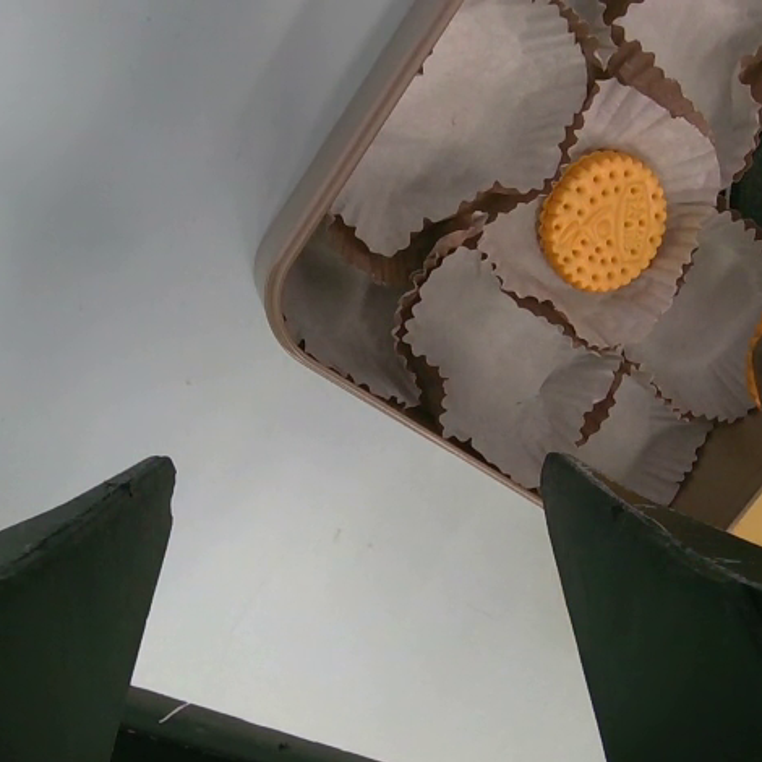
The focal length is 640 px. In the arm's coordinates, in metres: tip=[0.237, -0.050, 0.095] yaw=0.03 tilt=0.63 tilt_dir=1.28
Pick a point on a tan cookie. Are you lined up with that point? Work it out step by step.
Tan cookie: pixel (605, 211)
Spot straight below the gripper: (305, 376)
Gap right in the image ≈ 0.106 m
Gap up in the image ≈ 0.058 m
Image right, in the arm's axes = (cos(yaw), sin(yaw)) = (cos(0.03), sin(0.03)) = (1.000, 0.030)
Image up, in the arm's axes = (-sin(yaw), cos(yaw)) = (-0.030, 1.000)
Move = gap right × image right + gap up × image up = 0.106 × (1.000, 0.030) + 0.058 × (-0.030, 1.000) = (0.104, 0.061) m
New position = tip + move = (0.237, -0.050) + (0.104, 0.061) = (0.341, 0.011) m
Distance to move = √(0.104² + 0.061²) = 0.121 m
Lined up (within 0.02 m)? 0.121 ≥ 0.02, so no
